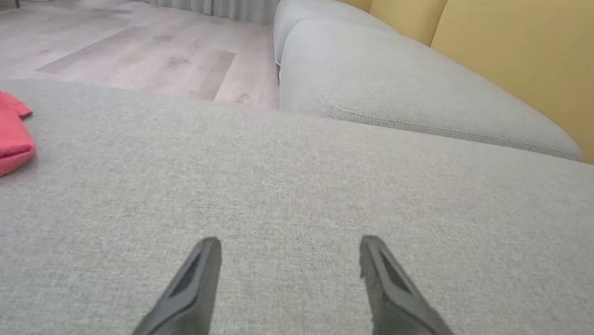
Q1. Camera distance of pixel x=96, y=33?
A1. 212.4 cm

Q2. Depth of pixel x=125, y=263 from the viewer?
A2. 17.6 cm

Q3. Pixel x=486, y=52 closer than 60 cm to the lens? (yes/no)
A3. No

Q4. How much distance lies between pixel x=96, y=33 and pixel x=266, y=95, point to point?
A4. 118.5 cm

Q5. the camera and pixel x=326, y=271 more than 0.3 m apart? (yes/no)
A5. No

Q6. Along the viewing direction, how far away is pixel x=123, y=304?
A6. 15.7 cm

